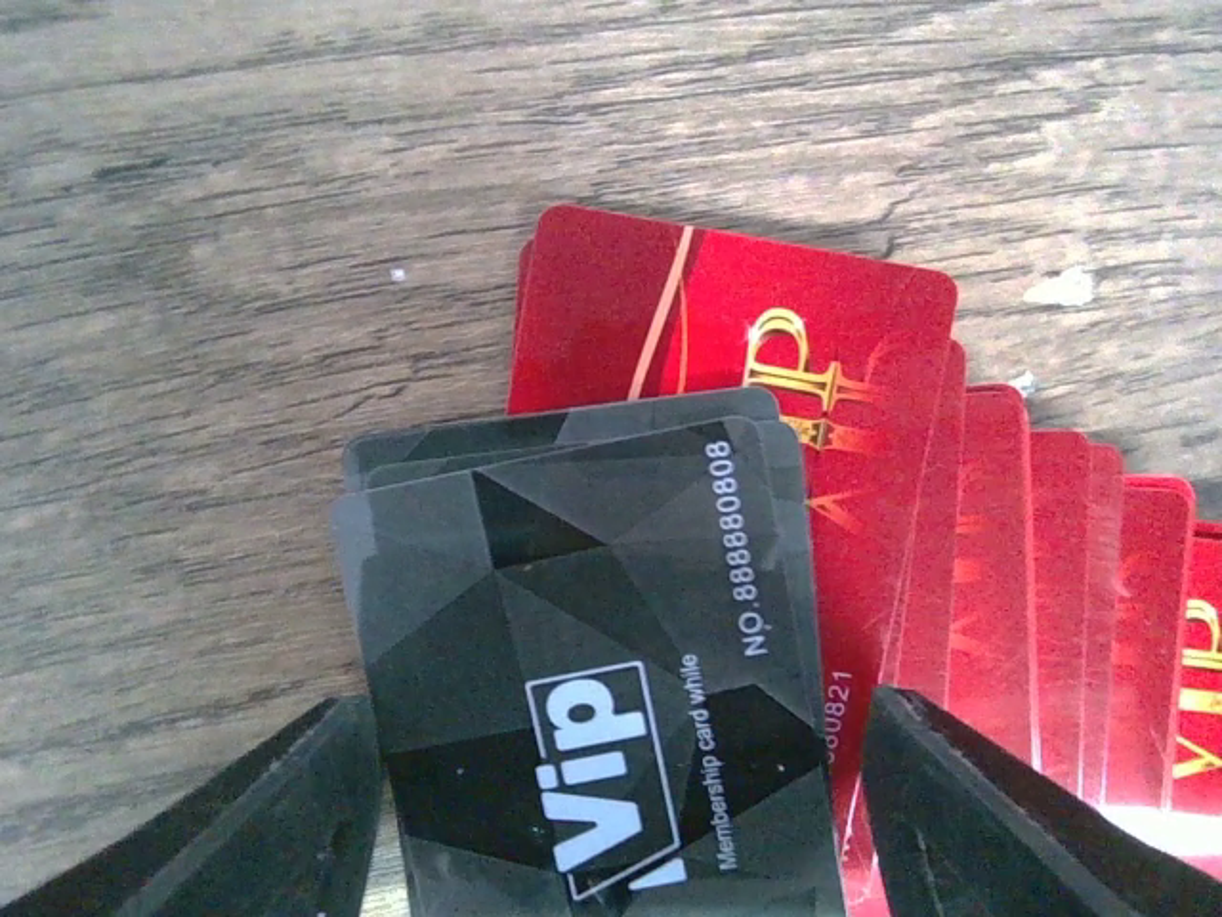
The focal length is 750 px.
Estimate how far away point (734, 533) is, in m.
0.092
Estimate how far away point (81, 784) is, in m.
0.093
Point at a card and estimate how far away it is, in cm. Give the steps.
Pixel: (600, 740)
Edge pixels: (382, 745), (800, 662)
Apparent size = √((800 − 382)² + (745 − 662)²) = 426 px
Real size ≈ 5.4 cm
Distance = focal length × real size / apparent size = 750 × 5.4 / 426 = 9.5 cm
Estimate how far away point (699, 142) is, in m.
0.099
